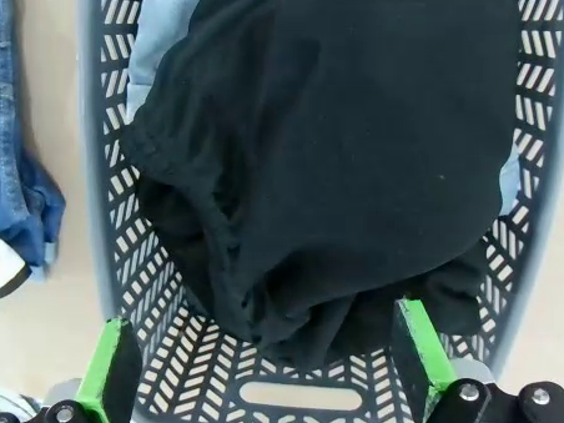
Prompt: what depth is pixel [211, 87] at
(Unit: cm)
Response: approximately 16.6cm

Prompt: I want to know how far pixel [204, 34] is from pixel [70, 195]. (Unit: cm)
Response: approximately 23.7cm

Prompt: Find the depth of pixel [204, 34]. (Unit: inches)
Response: approximately 6.5in

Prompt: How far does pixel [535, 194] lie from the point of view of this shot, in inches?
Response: approximately 7.7in

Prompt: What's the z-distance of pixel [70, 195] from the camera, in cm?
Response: approximately 34.5cm

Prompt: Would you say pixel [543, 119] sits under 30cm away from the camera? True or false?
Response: true

